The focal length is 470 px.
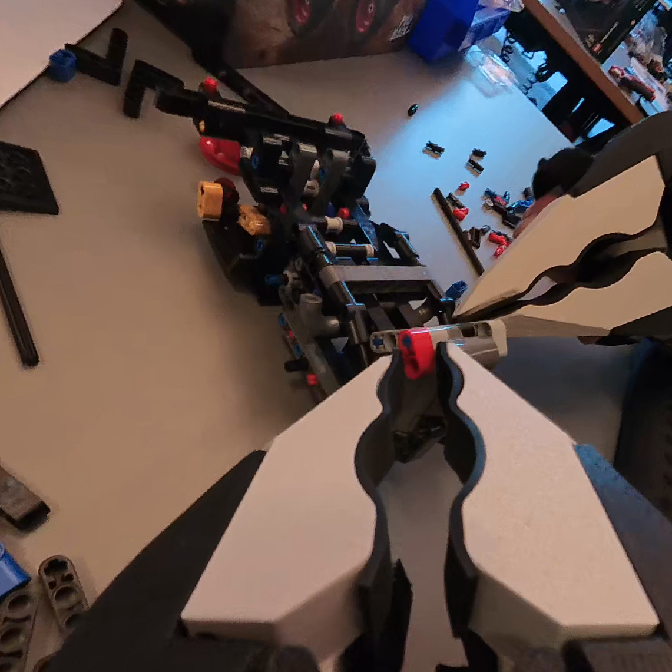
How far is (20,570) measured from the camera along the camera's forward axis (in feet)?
0.452

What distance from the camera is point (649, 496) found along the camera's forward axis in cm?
24.9

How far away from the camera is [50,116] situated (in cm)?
25.5

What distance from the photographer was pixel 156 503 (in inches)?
6.56

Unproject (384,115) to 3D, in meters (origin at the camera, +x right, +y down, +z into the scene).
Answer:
(0.046, -0.175, 0.418)

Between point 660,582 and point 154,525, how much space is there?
0.498 feet

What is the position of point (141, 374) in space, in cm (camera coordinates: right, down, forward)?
(-7.0, 1.7, 19.4)

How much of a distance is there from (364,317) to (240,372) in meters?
0.067

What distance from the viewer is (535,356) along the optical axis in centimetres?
31.7

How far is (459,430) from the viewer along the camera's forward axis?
9.7 cm

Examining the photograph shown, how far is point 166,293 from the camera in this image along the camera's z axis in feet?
0.725

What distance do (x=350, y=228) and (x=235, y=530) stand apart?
163 millimetres

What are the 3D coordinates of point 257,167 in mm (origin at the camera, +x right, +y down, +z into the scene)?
(-29, -66, 217)

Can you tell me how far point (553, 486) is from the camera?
76 millimetres

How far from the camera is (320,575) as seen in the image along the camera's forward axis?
6.6 centimetres

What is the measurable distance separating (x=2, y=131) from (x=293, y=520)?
0.232 meters
